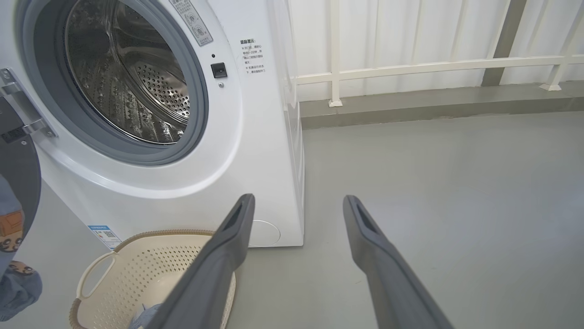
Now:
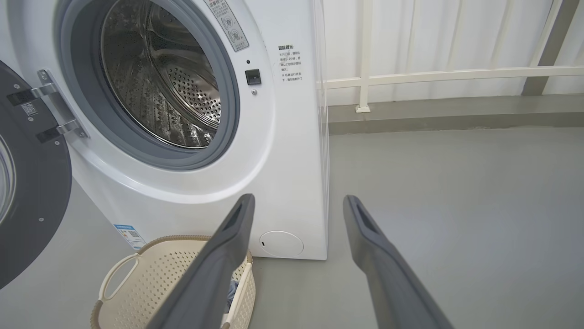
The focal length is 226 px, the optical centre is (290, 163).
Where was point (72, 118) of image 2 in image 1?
[38, 117]
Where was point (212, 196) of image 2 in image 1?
[186, 190]
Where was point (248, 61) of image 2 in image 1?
[213, 55]
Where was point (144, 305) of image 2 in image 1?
[123, 303]
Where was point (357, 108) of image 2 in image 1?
[330, 103]
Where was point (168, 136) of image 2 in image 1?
[139, 134]
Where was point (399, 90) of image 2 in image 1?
[370, 84]
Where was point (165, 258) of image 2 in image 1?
[143, 255]
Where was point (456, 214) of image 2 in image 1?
[421, 196]
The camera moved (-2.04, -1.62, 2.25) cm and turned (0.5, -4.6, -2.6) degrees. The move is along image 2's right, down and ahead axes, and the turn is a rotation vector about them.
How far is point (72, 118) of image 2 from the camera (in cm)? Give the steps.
In image 1: (38, 117)
Lens distortion: too large to triangulate
Estimated depth ≈ 41.2 cm
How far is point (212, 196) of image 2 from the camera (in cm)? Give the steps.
In image 1: (186, 190)
Lens distortion: small
Without the rotation = (186, 190) rotated by (-0.5, 4.6, 2.6) degrees = (206, 187)
Shift in y = 187 − 196 = -9 px, too small to triangulate
Estimated depth ≈ 46.6 cm
